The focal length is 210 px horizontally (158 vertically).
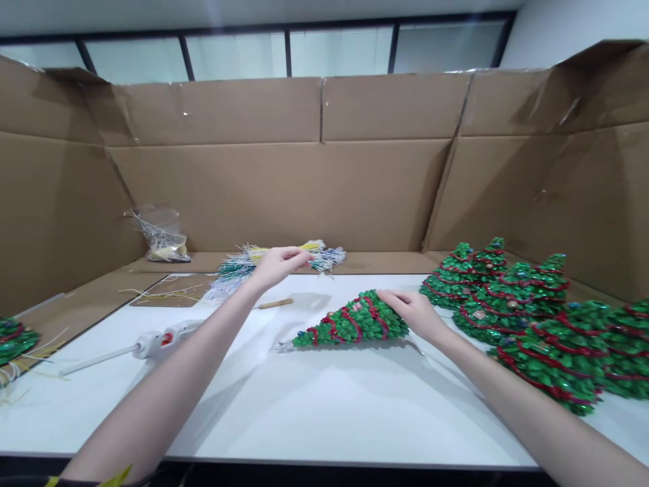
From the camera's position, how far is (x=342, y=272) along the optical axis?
59.4 centimetres

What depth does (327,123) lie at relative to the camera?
0.548 m

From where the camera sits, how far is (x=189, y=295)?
45.9cm

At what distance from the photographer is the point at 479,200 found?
670 mm

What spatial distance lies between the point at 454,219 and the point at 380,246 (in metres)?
0.242

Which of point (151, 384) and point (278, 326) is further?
point (278, 326)

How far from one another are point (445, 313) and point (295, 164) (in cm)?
59.9

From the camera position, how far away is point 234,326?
26.0 centimetres

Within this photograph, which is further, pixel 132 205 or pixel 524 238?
pixel 524 238

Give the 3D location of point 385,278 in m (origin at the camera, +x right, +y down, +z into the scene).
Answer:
(0.156, 0.121, 0.576)

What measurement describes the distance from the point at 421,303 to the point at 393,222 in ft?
1.431

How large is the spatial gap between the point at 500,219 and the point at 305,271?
2.053 feet

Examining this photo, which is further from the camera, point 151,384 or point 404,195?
point 404,195

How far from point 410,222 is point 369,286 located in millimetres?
322

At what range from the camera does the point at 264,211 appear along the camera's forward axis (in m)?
0.654

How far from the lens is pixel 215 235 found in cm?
68.9

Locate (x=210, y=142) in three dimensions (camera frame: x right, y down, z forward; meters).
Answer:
(-0.315, -0.371, 0.552)

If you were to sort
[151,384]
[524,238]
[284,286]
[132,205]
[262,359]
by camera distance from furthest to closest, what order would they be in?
[524,238], [132,205], [284,286], [262,359], [151,384]

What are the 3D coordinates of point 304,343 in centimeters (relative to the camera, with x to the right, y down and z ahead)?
(-3.1, 20.1, 32.1)

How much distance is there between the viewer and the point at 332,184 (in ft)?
2.061

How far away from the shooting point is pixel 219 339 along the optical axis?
0.241 metres

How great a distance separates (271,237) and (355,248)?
0.291 metres

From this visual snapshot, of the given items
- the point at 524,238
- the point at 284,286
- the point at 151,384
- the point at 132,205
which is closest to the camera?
the point at 151,384
